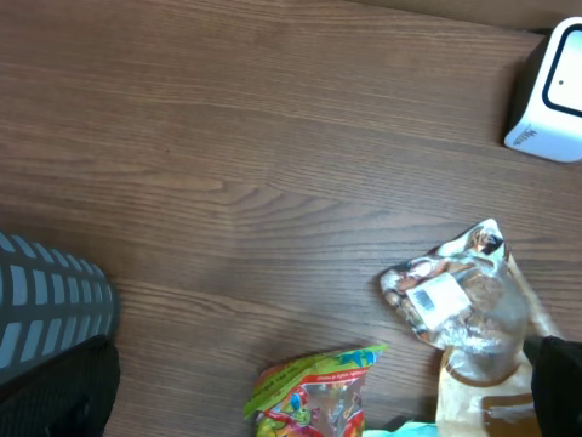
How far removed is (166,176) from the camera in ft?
1.488

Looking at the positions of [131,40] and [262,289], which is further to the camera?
[131,40]

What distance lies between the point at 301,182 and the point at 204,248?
5.05 inches

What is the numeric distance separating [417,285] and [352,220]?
99 mm

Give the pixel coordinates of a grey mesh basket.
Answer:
(4, 291)

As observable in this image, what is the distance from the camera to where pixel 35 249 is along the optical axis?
0.931 feet

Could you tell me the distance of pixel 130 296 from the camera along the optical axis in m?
0.430

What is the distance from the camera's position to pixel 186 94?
47.2 centimetres

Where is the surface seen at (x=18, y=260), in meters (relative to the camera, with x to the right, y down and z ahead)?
(-0.165, 0.025, 0.250)

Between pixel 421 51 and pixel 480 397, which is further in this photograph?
pixel 421 51

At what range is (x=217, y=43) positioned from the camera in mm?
484

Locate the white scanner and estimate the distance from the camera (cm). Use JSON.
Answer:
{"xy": [571, 89], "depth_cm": 37.7}

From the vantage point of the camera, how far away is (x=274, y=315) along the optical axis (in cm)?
41.8

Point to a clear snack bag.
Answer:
[463,302]

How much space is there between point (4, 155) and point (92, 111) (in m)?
0.109

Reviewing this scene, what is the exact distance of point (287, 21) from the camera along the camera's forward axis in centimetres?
48.5

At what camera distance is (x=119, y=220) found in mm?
446

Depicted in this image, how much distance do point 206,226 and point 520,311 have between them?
351 mm

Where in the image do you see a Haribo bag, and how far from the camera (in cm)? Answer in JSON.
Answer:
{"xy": [313, 395], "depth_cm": 35.5}

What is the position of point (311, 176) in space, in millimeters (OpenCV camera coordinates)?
(23, -47, 446)

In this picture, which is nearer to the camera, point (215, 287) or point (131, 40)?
point (215, 287)
